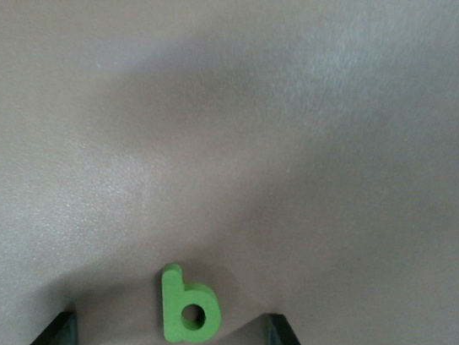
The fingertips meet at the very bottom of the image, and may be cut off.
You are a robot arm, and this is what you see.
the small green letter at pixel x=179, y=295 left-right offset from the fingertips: Right by 0.4 cm.
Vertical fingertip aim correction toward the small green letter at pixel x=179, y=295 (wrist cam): Up.
